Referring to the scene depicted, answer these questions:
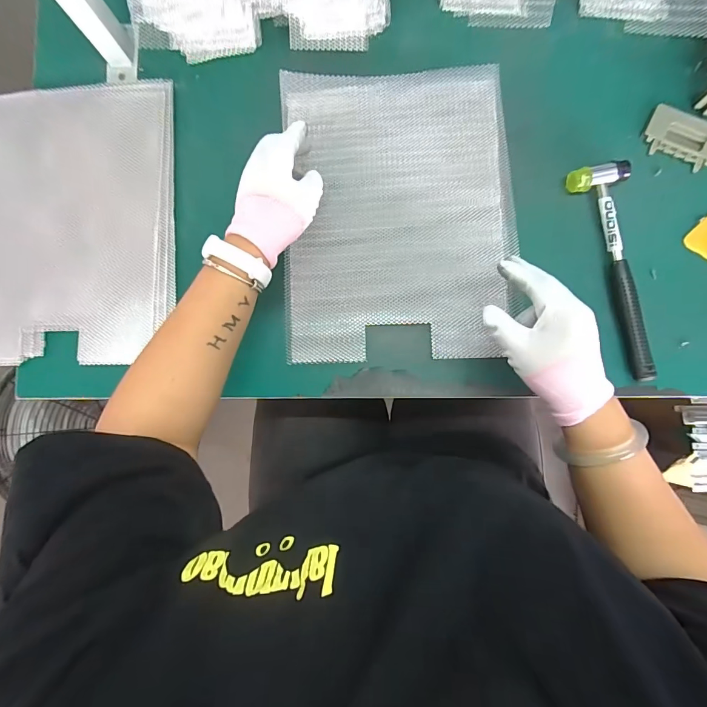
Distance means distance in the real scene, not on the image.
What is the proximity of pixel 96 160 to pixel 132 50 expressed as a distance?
0.472 feet

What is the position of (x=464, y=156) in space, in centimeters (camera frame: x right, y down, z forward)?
(12.4, -22.0, 43.6)

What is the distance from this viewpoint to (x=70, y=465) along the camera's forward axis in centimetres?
28.3

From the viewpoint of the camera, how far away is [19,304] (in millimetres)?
470

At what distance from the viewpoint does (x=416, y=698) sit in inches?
7.38

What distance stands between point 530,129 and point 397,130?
6.45 inches

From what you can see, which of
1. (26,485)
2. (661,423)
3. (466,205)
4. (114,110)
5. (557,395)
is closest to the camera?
(26,485)

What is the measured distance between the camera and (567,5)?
0.458 m

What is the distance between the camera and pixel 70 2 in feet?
1.359

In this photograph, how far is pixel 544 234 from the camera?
483 mm

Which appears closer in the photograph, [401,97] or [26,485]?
[26,485]

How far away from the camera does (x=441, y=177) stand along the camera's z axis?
1.448 feet

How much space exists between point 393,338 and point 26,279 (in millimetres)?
446

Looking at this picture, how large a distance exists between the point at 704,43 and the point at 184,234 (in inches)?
25.38

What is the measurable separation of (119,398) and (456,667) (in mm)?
319

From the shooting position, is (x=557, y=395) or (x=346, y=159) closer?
(x=557, y=395)

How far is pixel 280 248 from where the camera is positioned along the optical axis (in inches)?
15.31

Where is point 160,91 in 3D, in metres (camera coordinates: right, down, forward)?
(-0.236, -0.321, 0.480)

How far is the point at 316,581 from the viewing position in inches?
8.98

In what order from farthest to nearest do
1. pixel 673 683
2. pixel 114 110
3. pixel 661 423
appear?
pixel 661 423 > pixel 114 110 > pixel 673 683

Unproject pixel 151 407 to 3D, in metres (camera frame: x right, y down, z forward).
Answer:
(-0.176, 0.047, 0.342)

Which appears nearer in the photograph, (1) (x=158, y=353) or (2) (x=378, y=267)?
(1) (x=158, y=353)

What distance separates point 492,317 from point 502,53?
0.343 metres
